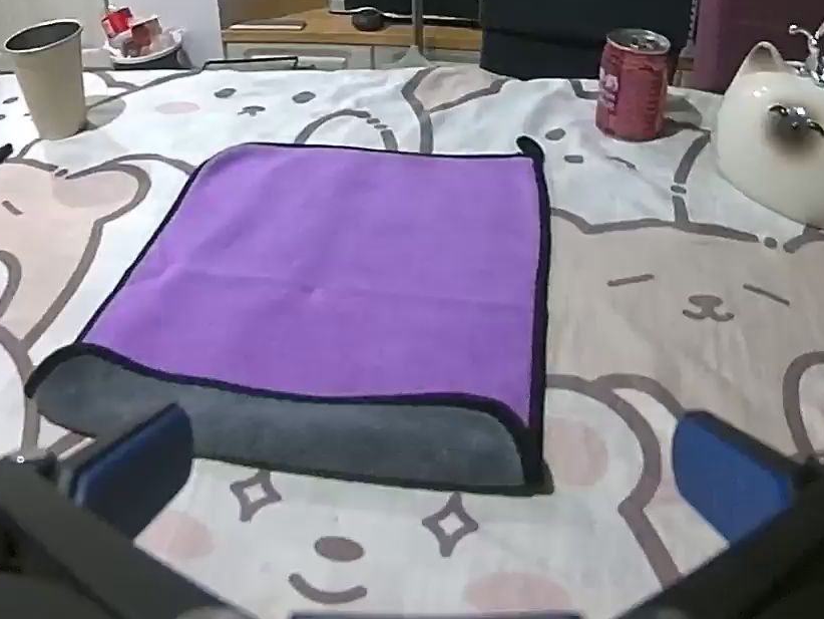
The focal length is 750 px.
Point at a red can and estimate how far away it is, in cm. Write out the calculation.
Location: (632, 92)
Edges: (627, 140), (637, 29)
Span in pixels = √((637 − 627)² + (140 − 29)²) = 111 px
True span ≈ 10.4 cm
Depth = focal length × true span / span in pixels = 750 × 10.4 / 111 = 70.3 cm
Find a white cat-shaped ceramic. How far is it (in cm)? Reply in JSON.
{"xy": [804, 142], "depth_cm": 53.4}
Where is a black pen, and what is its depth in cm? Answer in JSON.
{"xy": [2, 151], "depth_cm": 64.6}
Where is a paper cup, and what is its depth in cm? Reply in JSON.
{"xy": [46, 51], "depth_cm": 61.5}
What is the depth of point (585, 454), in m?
0.39
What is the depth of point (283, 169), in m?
0.61
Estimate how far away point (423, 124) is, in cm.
68.6
